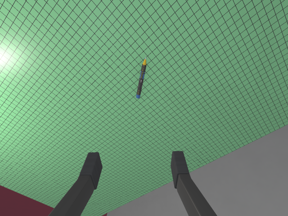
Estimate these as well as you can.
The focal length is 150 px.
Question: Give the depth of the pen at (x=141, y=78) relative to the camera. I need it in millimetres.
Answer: 353 millimetres

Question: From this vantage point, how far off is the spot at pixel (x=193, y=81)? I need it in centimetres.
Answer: 36.7 centimetres

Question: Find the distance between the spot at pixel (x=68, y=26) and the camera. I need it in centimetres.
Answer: 30.5 centimetres

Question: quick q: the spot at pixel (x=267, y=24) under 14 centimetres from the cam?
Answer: no

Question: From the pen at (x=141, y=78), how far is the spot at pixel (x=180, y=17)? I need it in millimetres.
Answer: 148 millimetres

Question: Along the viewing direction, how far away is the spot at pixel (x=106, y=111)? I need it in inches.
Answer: 16.2 inches

